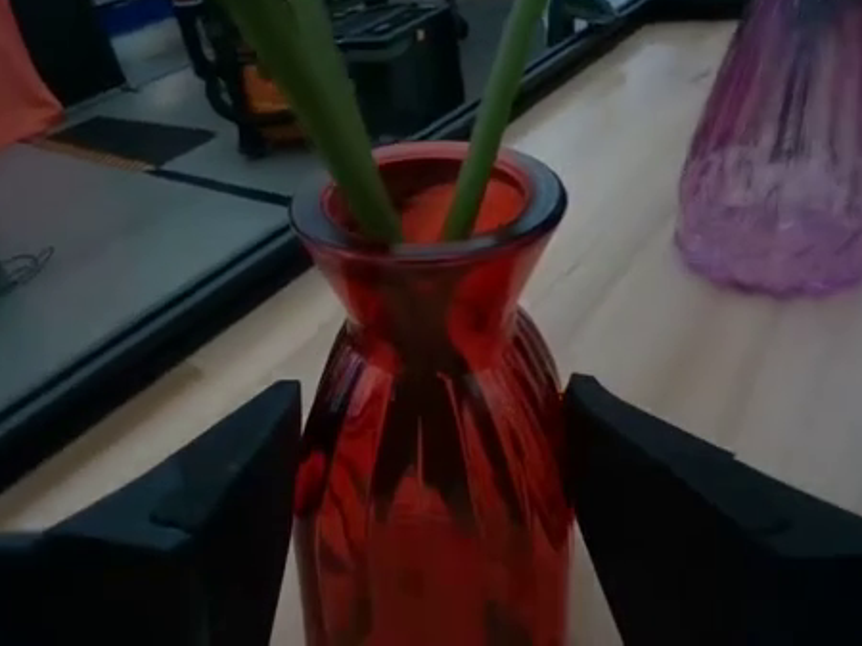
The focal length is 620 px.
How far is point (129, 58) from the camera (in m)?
4.517
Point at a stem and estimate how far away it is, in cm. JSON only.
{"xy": [466, 184], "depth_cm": 8.9}
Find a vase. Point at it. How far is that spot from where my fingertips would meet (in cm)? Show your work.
Where the fingertips would meet: pixel (440, 415), depth ≈ 11.0 cm
Vase: pixel (431, 512), depth ≈ 8.6 cm
Ahead = object depth - fingertip depth = 8.6 - 11.0 = -2.4 cm
Right of the fingertips ≈ -0.3 cm
Down from the fingertips ≈ 1.0 cm
Straight-line distance = √(ahead² + right² + down²) = √((-2.4)² + (-0.3)² + 1.0²) = 2.6 cm
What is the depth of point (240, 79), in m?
2.708
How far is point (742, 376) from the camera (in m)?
0.190
